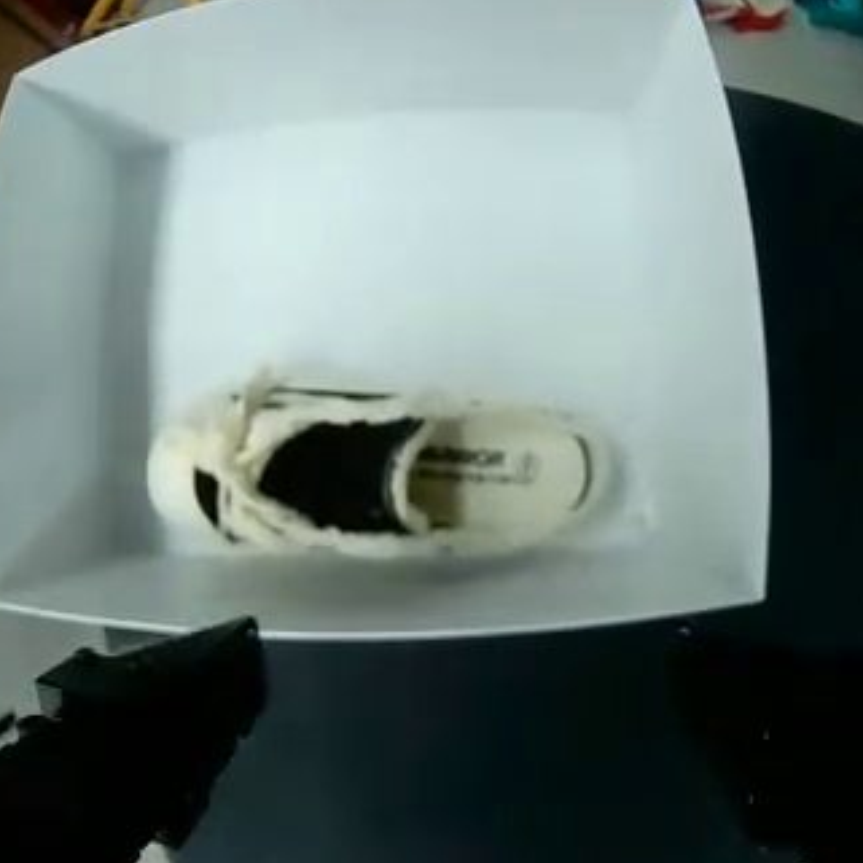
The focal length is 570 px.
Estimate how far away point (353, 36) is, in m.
0.25
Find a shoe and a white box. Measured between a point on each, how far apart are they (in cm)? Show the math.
Shoe: at (375, 477), depth ≈ 27.5 cm
White box: at (458, 181), depth ≈ 33.9 cm
Gap across the image ≈ 18.6 cm
Depth gap = 33.9 - 27.5 = 6.4 cm
Distance = √(gap across the image² + depth gap²) = √(18.6² + 6.4²) = 19.7 cm
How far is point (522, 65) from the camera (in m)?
0.28
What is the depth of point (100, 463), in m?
0.33
